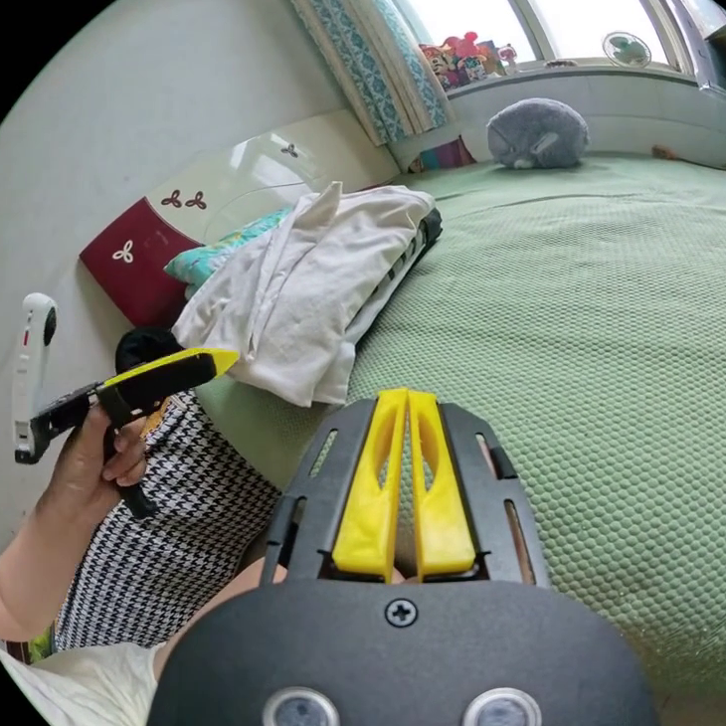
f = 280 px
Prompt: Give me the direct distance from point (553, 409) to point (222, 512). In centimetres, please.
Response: about 90.7 cm

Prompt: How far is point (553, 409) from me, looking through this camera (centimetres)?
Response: about 20.2 cm

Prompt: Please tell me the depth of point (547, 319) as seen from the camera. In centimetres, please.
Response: about 27.8 cm

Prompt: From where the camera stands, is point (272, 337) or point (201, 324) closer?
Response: point (272, 337)

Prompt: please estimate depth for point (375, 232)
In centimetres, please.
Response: about 41.6 cm

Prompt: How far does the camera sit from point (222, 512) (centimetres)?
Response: about 73.0 cm

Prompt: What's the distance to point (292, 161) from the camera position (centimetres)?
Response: about 127.9 cm

